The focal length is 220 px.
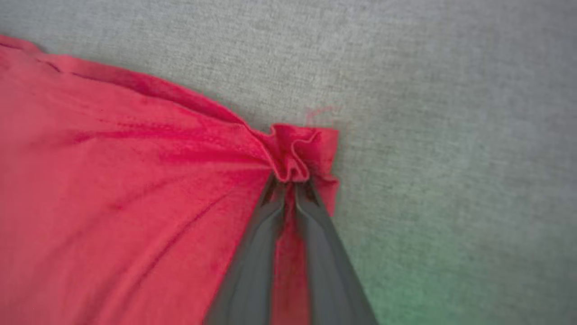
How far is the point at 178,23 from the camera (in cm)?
12.9

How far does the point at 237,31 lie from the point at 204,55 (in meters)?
0.023

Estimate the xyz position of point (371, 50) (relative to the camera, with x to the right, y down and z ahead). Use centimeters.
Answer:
(4.1, -5.3, 10.7)

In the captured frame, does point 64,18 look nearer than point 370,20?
No

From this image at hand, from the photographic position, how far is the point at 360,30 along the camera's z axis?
108 millimetres

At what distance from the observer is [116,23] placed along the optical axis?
13.1 centimetres

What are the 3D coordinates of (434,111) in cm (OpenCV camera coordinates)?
(6.8, -2.2, 10.1)

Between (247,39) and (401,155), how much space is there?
10.2 cm

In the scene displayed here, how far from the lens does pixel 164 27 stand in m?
0.131

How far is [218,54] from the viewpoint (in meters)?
0.124

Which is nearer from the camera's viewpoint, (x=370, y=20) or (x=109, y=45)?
(x=370, y=20)

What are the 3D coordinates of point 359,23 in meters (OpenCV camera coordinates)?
(0.036, -0.067, 0.108)

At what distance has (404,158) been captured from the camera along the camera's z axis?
4.14 inches

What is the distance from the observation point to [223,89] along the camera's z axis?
12.4 cm

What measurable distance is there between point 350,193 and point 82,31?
0.186m

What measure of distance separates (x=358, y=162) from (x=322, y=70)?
0.050 meters

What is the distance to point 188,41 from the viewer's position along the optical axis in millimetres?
128

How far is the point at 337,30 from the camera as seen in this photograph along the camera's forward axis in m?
0.110

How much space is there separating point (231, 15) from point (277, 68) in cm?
4.2

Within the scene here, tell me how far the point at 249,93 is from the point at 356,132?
0.061 meters

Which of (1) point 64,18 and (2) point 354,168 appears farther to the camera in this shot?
(1) point 64,18
